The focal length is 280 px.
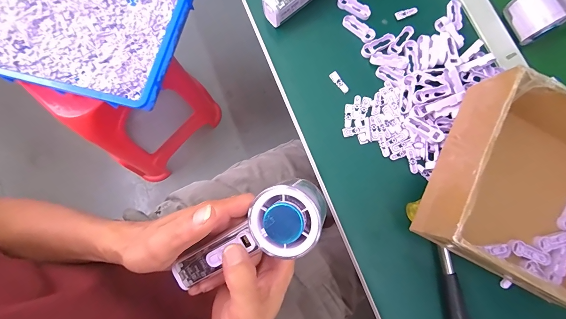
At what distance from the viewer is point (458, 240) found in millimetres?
255

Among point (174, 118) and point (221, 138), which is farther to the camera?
point (221, 138)

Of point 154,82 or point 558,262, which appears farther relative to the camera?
point 154,82

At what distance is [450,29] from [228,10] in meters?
1.09

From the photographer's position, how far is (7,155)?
1047 mm

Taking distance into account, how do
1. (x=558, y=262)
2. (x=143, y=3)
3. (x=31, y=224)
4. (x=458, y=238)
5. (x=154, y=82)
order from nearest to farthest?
(x=458, y=238)
(x=31, y=224)
(x=558, y=262)
(x=154, y=82)
(x=143, y=3)

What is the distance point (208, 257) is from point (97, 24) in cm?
66.9

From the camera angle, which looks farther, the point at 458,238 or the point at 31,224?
the point at 31,224

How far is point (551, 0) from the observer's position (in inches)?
14.35

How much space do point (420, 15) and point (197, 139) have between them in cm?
91.2

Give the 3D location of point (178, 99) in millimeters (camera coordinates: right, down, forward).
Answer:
(-314, -181, 841)

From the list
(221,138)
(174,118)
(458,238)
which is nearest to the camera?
(458,238)

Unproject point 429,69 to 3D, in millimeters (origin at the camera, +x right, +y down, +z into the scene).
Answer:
(201, -123, 382)

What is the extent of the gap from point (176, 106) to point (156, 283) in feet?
2.06

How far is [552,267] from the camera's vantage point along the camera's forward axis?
0.33m

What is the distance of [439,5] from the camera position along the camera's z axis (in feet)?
1.34

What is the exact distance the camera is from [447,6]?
407 mm

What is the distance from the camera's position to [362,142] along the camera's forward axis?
1.217 feet

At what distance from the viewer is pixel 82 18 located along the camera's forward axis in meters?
0.64

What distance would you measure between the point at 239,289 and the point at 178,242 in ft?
0.20

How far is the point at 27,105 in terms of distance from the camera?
105.8 cm

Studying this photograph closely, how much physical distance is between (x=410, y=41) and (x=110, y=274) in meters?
0.47

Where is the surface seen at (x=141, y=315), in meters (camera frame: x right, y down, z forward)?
(-0.148, 0.163, 0.291)
